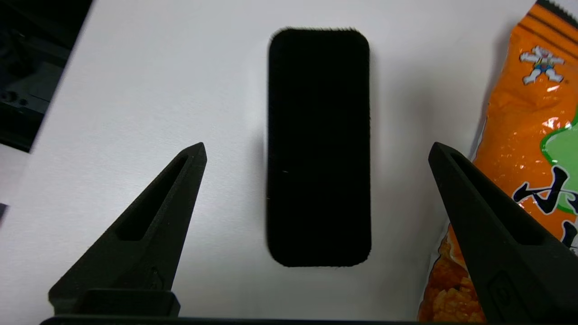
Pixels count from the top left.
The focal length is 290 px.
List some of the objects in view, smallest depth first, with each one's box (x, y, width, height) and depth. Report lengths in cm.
orange snack bag: [418, 0, 160, 322], 15.7 cm
black rectangular block: [267, 29, 104, 237], 17.3 cm

